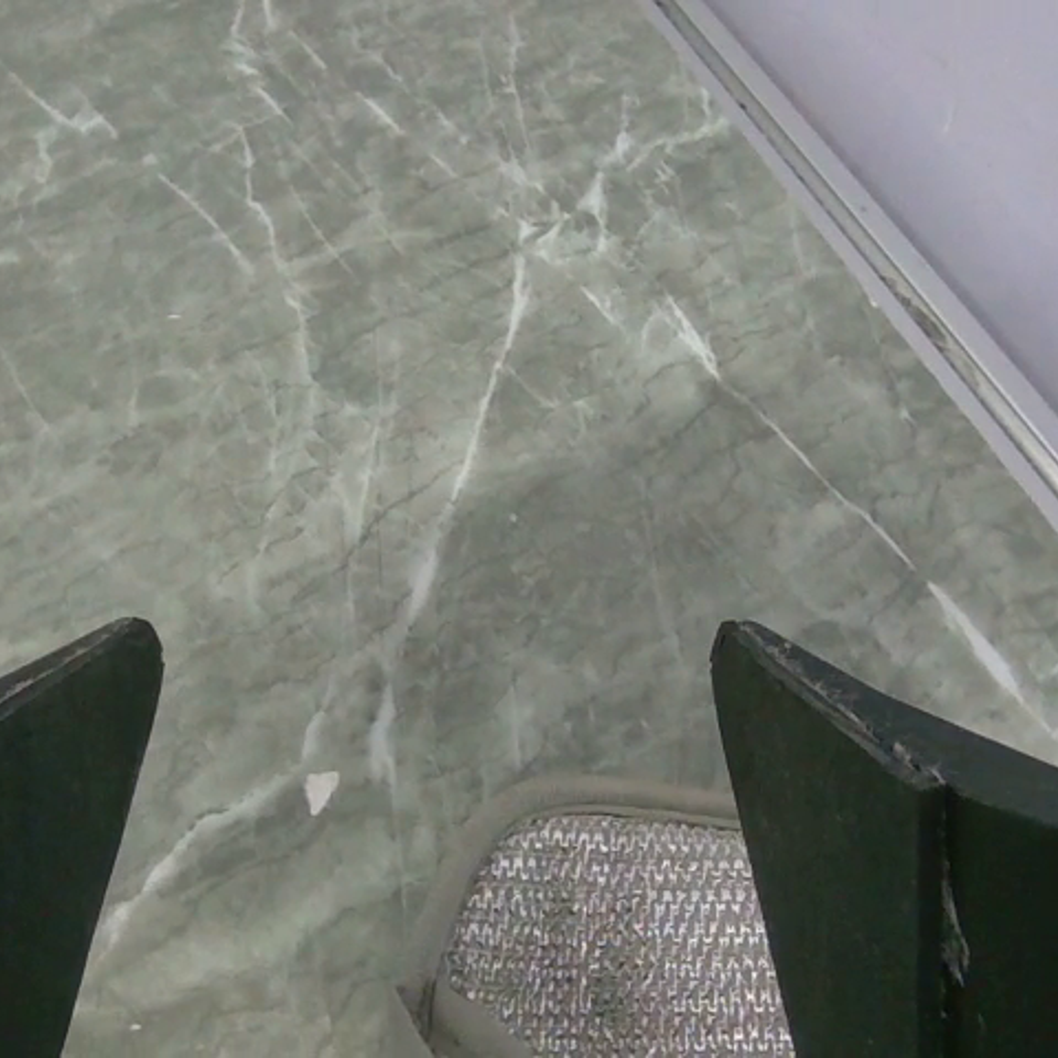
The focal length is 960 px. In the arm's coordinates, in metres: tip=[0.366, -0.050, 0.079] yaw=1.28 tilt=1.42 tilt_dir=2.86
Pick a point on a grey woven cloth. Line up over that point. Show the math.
Grey woven cloth: at (611, 948)
Where the gripper would land: (457, 782)
Gap right in the picture: about 0.031 m
Gap up in the picture: about -0.035 m
Picture right, in the arm's axes = (cos(yaw), sin(yaw)) = (cos(1.28), sin(1.28)) = (0.287, 0.958)
Picture up, in the arm's axes = (-sin(yaw), cos(yaw)) = (-0.958, 0.287)
Move = gap right * picture right + gap up * picture up = 0.031 * (0.287, 0.958) + (-0.035) * (-0.958, 0.287) = (0.042, 0.020) m
Target = tip + move = (0.366, -0.050) + (0.042, 0.020) = (0.408, -0.030) m
Length of the move = sqrt(0.042^2 + 0.020^2) = 0.047 m
Lined up before moving (within 0.02 m)? 0.047 >= 0.02, so no
